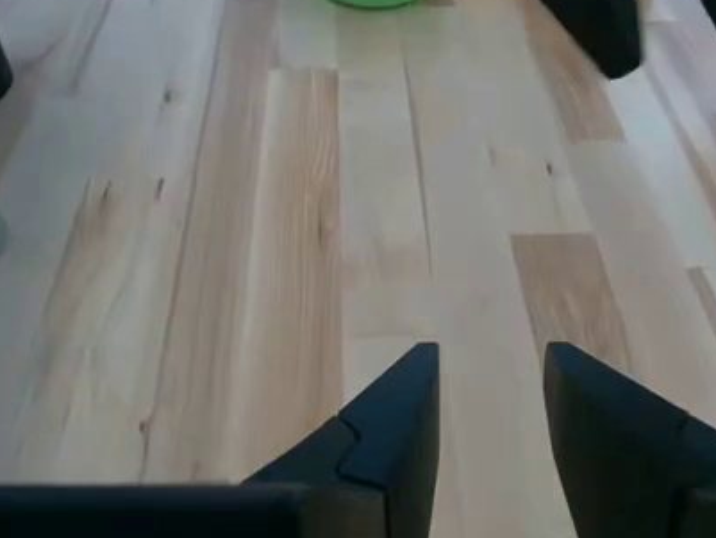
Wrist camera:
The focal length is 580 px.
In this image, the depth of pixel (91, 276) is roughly 289 mm.
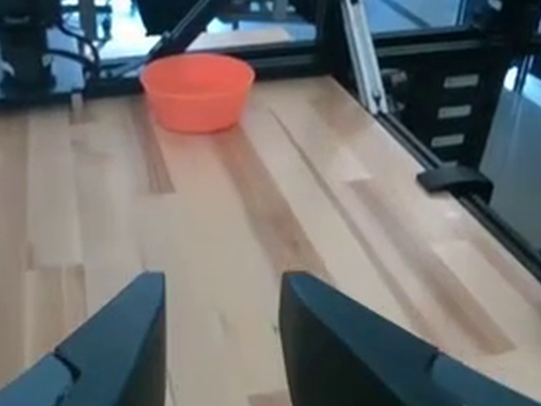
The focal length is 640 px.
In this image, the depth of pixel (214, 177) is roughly 584 mm.
